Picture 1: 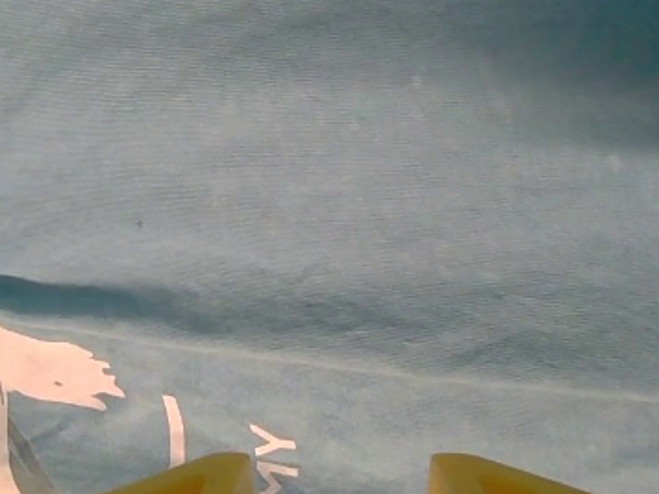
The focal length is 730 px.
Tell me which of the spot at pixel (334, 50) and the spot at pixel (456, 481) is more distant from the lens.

The spot at pixel (334, 50)

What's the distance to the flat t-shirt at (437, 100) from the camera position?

Approximately 13.6 centimetres

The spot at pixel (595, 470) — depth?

Approximately 15.3 centimetres

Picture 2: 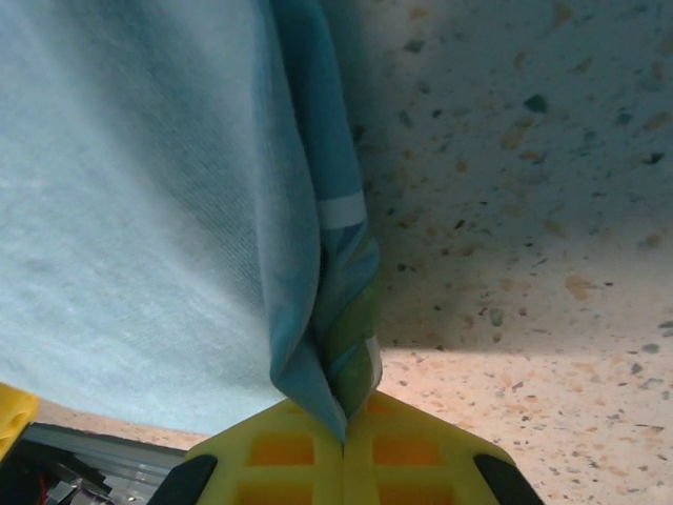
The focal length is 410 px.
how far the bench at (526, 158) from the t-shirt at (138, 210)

Approximately 7.2 centimetres

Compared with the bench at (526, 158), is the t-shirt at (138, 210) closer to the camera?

No

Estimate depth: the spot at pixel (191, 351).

Approximately 11.2 centimetres

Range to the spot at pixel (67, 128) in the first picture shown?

Approximately 17.6 centimetres

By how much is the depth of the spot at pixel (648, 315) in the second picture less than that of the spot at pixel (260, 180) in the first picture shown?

9.0 centimetres

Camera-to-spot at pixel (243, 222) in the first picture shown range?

Approximately 16.5 centimetres

